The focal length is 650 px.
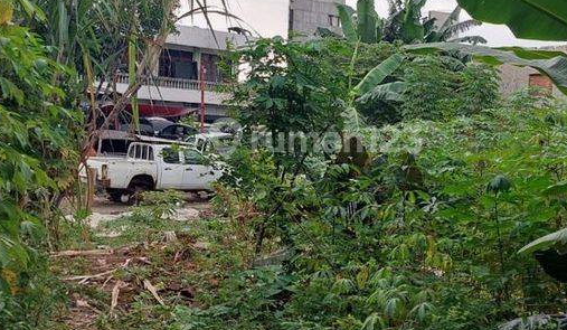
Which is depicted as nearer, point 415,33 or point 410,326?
point 410,326

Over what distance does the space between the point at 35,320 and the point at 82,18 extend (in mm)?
2157

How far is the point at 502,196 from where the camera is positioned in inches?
137

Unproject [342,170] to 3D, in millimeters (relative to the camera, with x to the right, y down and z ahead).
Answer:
(447, 42, 4912)

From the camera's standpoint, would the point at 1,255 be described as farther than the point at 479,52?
No

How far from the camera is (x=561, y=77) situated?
3358 mm

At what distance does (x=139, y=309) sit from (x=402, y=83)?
887cm

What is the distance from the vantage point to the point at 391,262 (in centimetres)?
385

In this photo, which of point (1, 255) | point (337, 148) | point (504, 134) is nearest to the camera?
point (1, 255)

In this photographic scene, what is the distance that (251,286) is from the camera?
420 cm

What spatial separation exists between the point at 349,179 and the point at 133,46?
2.03m

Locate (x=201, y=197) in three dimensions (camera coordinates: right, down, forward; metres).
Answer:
(-1.97, 0.78, 15.97)

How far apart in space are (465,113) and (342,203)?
17.7 feet

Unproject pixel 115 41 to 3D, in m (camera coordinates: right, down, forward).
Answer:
(-1.34, -0.99, 5.26)

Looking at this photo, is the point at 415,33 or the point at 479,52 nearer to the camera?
the point at 479,52

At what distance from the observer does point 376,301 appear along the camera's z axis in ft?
10.4

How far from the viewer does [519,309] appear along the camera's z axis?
11.8ft

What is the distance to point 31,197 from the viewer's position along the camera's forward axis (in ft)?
15.7

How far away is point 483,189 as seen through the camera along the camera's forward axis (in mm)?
3688

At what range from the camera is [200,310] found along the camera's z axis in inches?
169

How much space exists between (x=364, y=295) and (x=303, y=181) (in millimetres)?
1375

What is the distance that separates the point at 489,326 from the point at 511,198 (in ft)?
2.24

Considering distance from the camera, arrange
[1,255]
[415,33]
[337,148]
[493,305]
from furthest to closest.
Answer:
[415,33]
[337,148]
[493,305]
[1,255]
